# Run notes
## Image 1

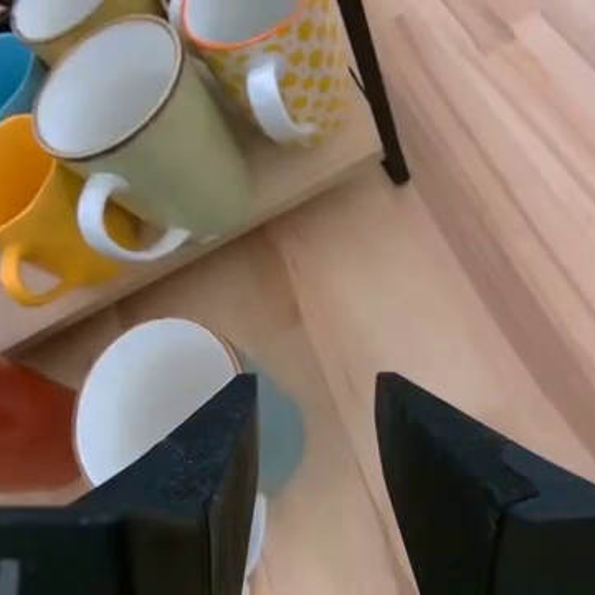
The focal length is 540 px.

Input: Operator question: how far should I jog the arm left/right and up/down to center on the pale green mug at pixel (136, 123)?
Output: Left by 7.9 centimeters, up by 4.5 centimeters
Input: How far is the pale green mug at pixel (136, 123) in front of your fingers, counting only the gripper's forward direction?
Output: Approximately 18.9 centimeters
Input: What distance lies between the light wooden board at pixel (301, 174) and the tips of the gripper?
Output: Approximately 27.7 centimeters
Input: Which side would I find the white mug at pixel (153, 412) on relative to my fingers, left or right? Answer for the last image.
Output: Left
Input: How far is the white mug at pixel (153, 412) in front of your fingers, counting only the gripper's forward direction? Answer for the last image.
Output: Approximately 13.8 centimeters
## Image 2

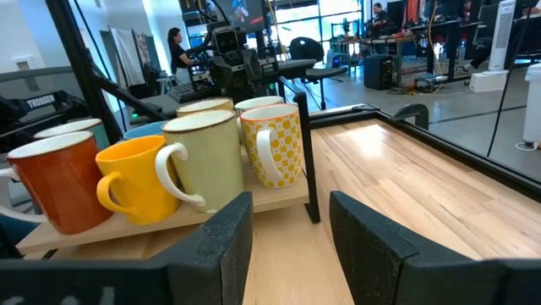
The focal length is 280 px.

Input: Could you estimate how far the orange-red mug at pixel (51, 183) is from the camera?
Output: Approximately 32.7 centimeters
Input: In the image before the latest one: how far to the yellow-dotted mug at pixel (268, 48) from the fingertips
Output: Approximately 22.7 centimeters
